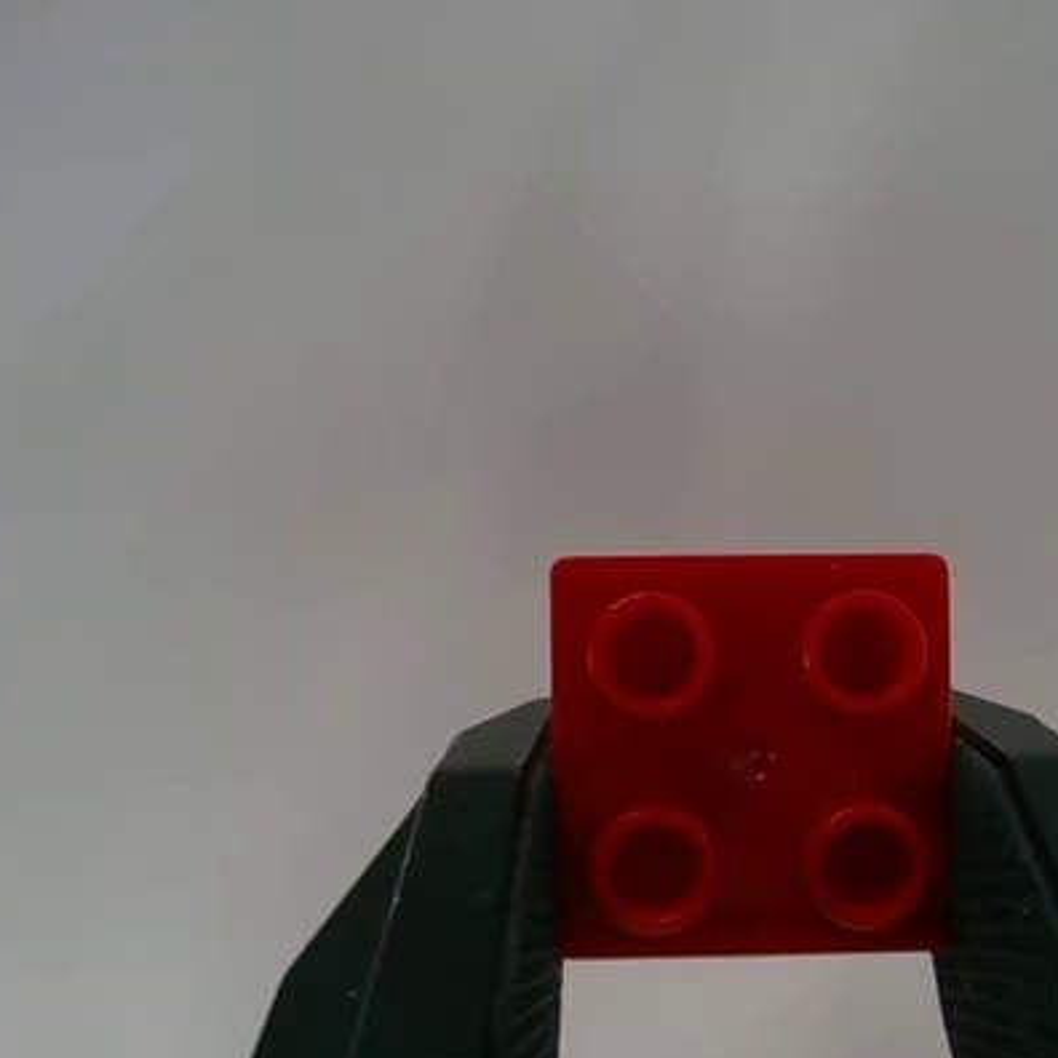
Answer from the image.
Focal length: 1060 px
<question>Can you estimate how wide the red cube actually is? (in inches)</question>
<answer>1.2 inches</answer>
